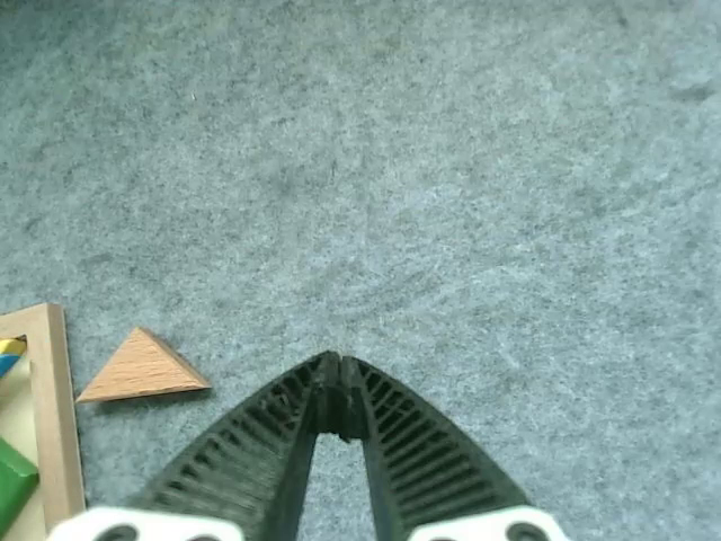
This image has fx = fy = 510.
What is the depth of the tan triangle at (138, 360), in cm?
18.5
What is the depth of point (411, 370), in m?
0.18
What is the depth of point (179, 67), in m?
0.22
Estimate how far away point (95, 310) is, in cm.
19.8
